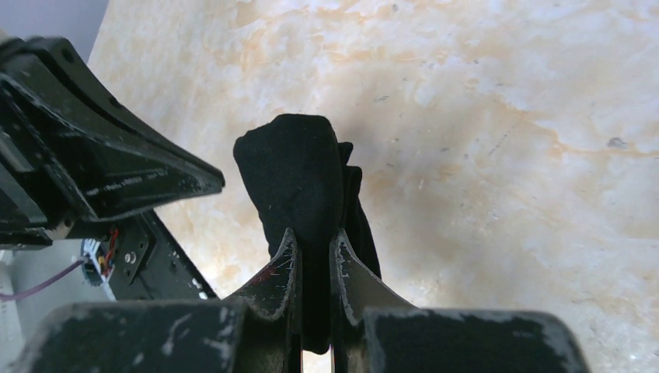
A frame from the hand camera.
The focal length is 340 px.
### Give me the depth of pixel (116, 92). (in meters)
0.474

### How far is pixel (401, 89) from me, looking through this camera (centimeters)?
23.8

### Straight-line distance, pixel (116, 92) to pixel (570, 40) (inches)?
20.8

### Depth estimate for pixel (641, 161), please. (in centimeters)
16.4

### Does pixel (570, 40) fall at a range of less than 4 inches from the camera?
no

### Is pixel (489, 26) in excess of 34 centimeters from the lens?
no

